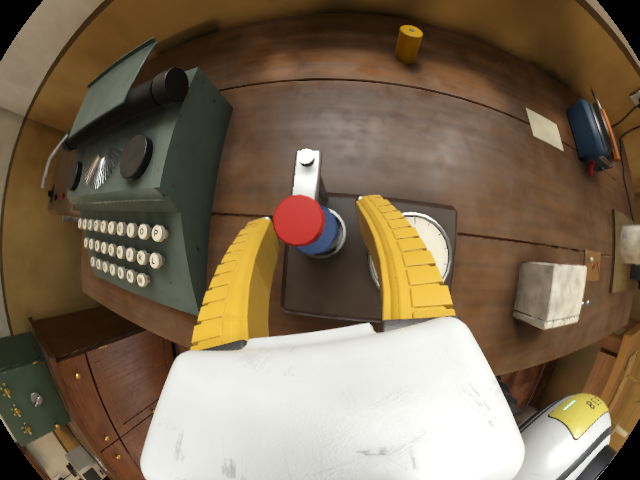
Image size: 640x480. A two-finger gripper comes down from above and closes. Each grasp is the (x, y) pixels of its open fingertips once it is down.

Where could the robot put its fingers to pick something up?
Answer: [[390, 39], [425, 50]]

